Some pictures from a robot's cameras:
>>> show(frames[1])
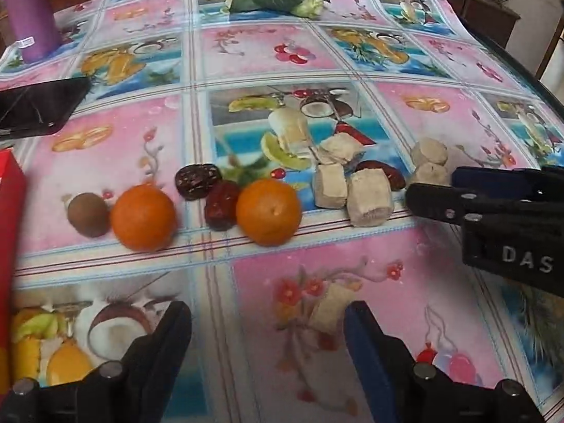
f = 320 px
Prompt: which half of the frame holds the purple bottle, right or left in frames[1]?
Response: Left.

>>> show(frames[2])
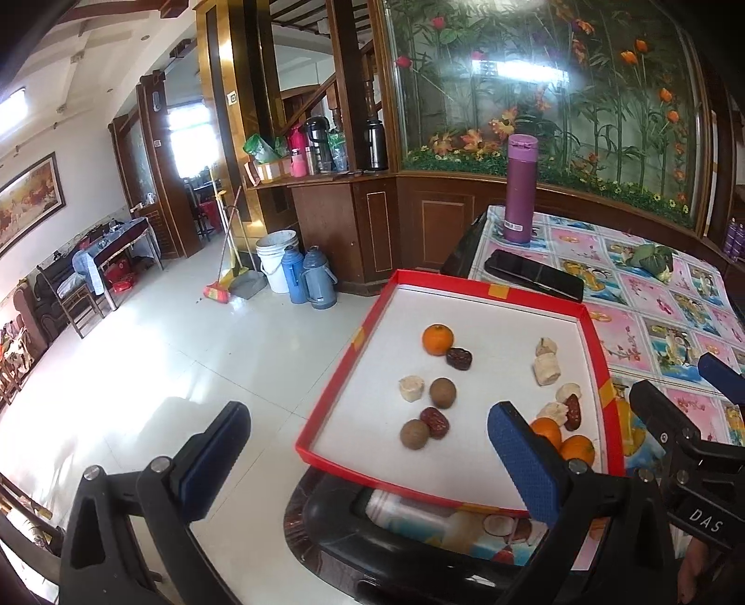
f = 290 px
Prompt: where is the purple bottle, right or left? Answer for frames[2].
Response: Right.

